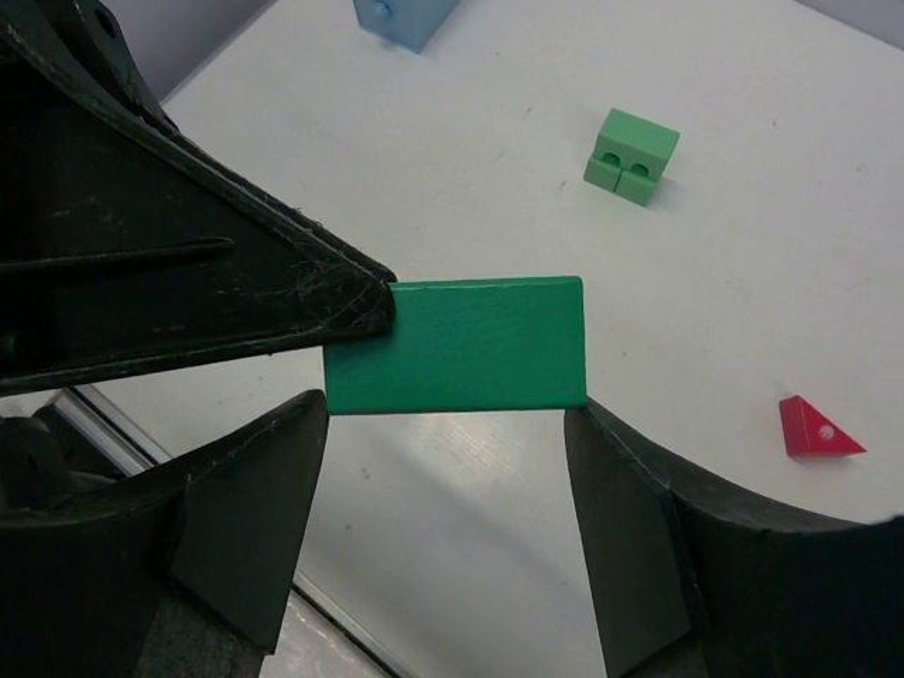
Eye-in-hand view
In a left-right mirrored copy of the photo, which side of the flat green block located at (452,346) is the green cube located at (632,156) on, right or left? left
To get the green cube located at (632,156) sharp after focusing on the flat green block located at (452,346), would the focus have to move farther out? yes
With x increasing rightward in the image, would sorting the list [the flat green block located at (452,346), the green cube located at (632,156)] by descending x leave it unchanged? no
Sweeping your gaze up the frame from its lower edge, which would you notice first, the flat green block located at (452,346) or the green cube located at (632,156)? the flat green block
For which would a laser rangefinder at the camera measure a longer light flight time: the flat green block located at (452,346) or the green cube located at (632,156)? the green cube
